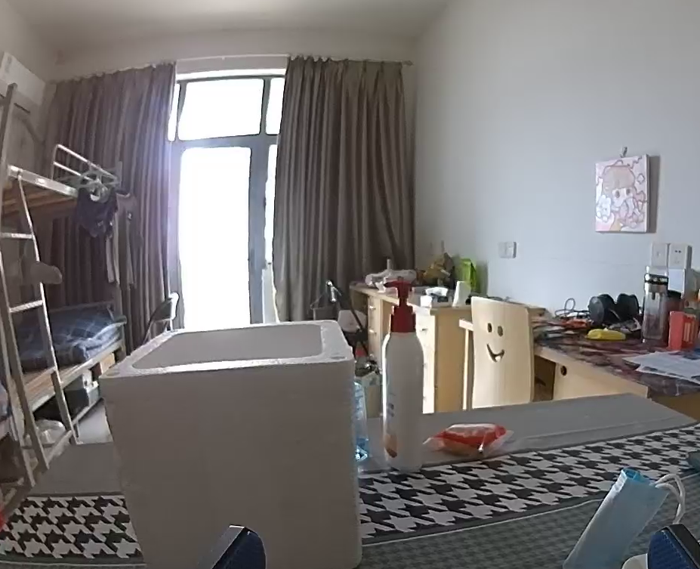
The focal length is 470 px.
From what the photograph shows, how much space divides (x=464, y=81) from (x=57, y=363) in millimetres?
3229

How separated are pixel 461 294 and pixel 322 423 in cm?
186.4

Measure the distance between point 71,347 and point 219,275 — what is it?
1517 mm

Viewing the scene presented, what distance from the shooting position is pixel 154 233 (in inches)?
141.49

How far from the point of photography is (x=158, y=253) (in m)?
3.606

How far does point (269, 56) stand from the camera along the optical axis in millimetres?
3751

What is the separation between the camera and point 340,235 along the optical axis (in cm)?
392.0

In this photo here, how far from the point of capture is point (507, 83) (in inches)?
94.98

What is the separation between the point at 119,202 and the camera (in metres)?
3.212

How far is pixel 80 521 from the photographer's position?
0.362 meters

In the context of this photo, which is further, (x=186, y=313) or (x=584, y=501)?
(x=186, y=313)

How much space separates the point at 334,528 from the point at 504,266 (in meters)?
2.343

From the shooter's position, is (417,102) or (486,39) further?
(417,102)

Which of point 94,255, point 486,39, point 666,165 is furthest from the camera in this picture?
point 94,255

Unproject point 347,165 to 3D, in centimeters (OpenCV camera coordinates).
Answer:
(-5.1, -101.5, 390.8)

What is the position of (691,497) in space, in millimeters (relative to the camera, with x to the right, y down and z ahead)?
(336, 200, 334)

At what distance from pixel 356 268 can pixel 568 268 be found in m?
2.246

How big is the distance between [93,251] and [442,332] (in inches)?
120.36

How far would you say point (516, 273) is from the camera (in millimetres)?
2327

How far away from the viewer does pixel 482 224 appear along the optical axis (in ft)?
8.924

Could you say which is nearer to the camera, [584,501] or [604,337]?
[584,501]

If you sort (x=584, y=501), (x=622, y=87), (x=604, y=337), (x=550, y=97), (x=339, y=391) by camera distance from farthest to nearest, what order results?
(x=550, y=97)
(x=622, y=87)
(x=604, y=337)
(x=584, y=501)
(x=339, y=391)

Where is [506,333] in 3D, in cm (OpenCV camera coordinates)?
(44.2, 13.4, 126.5)
